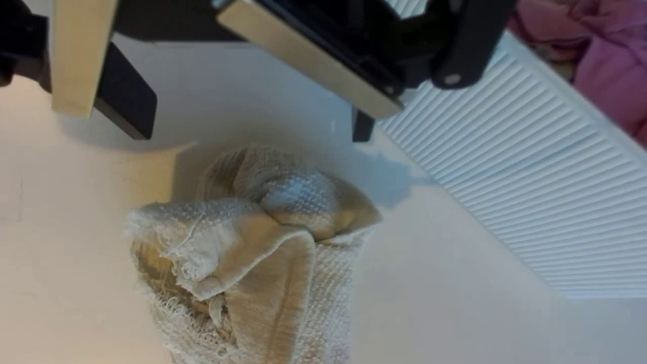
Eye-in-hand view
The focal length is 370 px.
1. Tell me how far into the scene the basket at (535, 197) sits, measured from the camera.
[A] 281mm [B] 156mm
[A]
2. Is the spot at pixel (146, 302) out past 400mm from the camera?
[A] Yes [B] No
[B]
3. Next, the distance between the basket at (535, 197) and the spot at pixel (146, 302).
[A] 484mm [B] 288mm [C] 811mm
[B]
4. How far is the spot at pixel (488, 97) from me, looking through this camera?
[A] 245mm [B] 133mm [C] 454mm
[A]
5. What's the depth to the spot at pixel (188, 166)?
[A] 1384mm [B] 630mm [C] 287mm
[C]
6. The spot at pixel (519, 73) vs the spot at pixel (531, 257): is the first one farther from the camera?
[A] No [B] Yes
[A]
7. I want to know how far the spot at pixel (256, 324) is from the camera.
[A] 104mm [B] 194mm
[B]
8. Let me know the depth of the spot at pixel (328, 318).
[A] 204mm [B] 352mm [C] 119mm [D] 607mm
[A]
